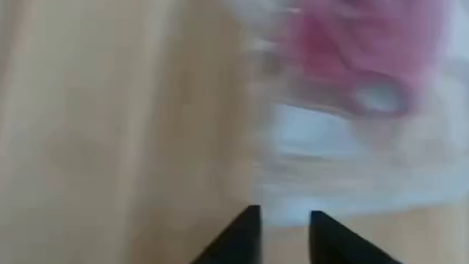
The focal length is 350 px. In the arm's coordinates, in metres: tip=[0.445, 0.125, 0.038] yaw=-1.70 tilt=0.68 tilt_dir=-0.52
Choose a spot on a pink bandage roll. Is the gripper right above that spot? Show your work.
Pink bandage roll: at (361, 38)
Where the gripper would land: (251, 228)
Gap right in the picture ≈ 0.057 m
Gap up in the picture ≈ 0.098 m
Picture right, in the arm's axes = (cos(yaw), sin(yaw)) = (cos(-1.70), sin(-1.70)) = (-0.129, -0.992)
Picture up, in the arm's axes = (-sin(yaw), cos(yaw)) = (0.992, -0.129)
Move = gap right × picture right + gap up × picture up = 0.057 × (-0.129, -0.992) + 0.098 × (0.992, -0.129) = (0.090, -0.069) m
Target = tip + move = (0.445, 0.125) + (0.090, -0.069) = (0.535, 0.056) m
Length of the move = √(0.090² + (-0.069)²) = 0.113 m
Lined up (within 0.02 m)? 0.113 ≥ 0.02, so no
